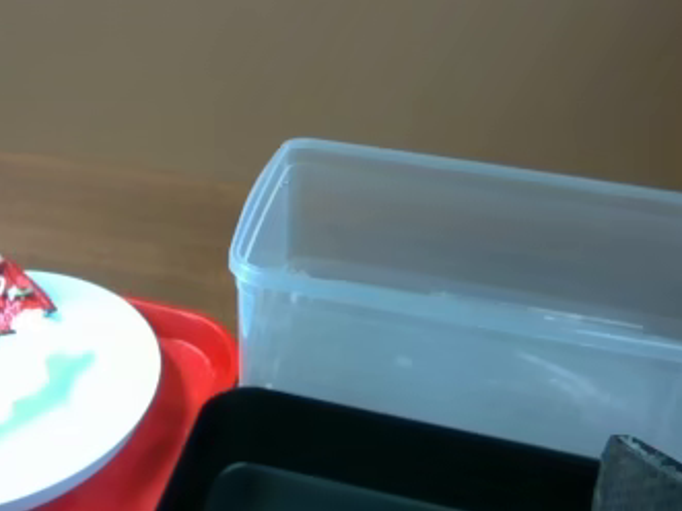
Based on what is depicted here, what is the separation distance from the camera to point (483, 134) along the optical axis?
59.8 centimetres

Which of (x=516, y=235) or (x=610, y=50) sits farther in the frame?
(x=610, y=50)

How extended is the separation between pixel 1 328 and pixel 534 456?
291mm

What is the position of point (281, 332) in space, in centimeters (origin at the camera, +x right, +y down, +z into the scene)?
(-2.8, 3.5, 30.5)

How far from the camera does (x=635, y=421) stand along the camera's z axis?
309 mm

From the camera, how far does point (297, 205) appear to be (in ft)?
1.478

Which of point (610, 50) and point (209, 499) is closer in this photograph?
point (209, 499)

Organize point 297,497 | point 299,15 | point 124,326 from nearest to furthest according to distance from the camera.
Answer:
point 297,497 < point 124,326 < point 299,15

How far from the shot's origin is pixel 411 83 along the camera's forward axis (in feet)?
1.898

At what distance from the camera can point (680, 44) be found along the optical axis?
1.819 ft

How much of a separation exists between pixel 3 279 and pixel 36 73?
27.8 cm

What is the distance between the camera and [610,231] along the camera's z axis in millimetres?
449

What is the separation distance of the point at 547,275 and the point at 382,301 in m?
0.219

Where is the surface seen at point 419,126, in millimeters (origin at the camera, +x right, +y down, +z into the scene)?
(68, -115, 598)

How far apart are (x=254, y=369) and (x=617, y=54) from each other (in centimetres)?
41.8

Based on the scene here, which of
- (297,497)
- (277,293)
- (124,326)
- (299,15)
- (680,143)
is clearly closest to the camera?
(277,293)

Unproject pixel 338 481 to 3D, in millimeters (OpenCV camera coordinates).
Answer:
(-2, 108, 329)

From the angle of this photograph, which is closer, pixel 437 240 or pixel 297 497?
pixel 297 497

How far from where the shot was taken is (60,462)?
0.986ft

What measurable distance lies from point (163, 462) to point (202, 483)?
3.2 centimetres

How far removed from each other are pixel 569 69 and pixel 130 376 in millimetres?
431

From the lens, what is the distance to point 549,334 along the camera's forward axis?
284 mm

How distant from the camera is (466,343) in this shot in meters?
0.294
